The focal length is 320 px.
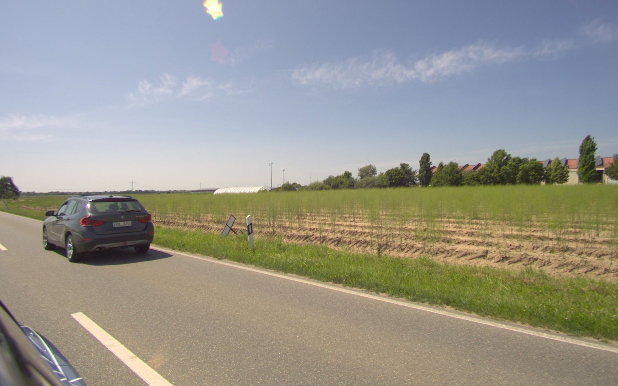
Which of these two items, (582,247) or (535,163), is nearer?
(582,247)

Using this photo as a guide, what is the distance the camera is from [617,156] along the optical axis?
65.5m

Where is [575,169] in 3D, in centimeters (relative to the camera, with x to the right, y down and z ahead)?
(6456, -514, 7642)

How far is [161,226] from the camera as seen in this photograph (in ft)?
21.5

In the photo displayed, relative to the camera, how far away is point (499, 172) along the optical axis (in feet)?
254

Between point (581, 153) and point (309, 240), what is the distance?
82.8 metres

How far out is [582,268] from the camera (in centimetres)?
652

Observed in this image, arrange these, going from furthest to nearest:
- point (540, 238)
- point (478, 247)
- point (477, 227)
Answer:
point (477, 227), point (540, 238), point (478, 247)

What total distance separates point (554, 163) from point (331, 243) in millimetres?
81840

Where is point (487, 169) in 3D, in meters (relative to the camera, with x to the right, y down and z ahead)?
(44.89, -5.43, 78.46)

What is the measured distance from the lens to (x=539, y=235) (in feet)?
33.2

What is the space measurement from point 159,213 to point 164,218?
0.16 m

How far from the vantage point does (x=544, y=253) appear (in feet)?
23.1

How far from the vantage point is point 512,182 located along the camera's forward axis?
7584 centimetres

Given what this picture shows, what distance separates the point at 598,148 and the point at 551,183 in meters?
10.4

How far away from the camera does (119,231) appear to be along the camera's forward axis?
6047 millimetres

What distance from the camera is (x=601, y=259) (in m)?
6.49

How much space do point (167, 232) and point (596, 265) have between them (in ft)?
28.4

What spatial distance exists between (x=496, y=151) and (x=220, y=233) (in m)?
83.7

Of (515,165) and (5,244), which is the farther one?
(515,165)

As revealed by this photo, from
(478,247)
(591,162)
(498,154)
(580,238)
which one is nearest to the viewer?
(478,247)

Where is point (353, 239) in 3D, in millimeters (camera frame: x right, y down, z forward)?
(1591, 1496, 10341)

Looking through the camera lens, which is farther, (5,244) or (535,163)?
(535,163)
